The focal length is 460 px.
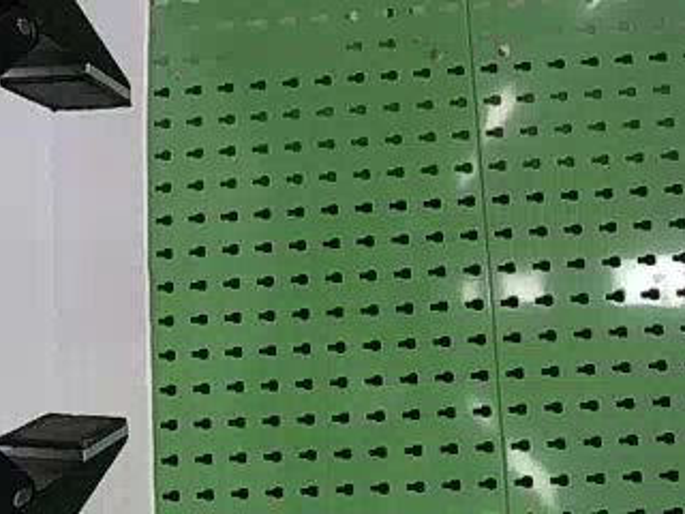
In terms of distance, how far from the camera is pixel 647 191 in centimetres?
68.2

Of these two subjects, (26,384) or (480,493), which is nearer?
(26,384)

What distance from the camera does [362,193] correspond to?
0.699m

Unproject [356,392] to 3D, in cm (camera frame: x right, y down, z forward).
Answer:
(2.0, 19.6, 66.5)

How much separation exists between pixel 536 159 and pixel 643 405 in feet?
1.261

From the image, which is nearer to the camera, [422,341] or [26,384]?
[26,384]

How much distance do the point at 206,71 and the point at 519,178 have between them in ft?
1.688

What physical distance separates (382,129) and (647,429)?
57.6 centimetres

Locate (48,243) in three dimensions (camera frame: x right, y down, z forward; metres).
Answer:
(-0.311, -0.015, 0.485)

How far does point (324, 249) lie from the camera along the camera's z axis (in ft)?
2.269

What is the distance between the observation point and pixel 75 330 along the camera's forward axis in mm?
523

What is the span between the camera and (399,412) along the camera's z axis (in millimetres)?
658

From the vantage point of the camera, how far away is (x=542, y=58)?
27.98 inches

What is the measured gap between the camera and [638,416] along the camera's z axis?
644 millimetres

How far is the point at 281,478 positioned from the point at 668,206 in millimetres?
690

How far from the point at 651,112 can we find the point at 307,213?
21.37 inches

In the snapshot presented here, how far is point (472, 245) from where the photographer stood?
2.239 ft

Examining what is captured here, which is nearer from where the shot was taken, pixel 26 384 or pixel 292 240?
pixel 26 384

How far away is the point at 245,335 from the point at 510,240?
41.6cm

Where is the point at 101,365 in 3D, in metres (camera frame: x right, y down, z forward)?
(-0.298, 0.134, 0.568)

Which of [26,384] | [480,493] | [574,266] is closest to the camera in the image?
[26,384]

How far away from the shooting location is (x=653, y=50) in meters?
0.703

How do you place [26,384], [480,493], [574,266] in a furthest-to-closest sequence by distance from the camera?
[574,266] > [480,493] > [26,384]
